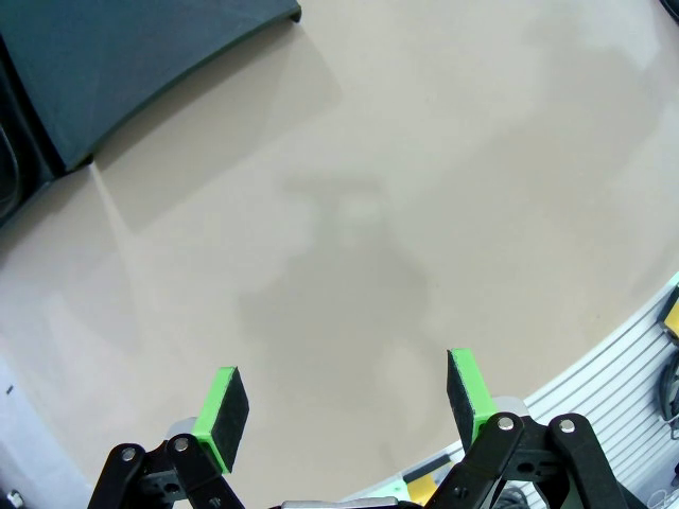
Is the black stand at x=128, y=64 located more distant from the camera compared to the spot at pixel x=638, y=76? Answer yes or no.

no

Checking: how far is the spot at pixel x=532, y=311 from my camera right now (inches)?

12.8 in

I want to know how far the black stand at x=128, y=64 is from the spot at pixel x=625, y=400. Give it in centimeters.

78.0 cm

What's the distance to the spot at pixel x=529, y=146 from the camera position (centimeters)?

30.6 cm

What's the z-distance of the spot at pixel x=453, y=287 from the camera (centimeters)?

32.0 cm

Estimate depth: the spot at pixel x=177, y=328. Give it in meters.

0.319 m

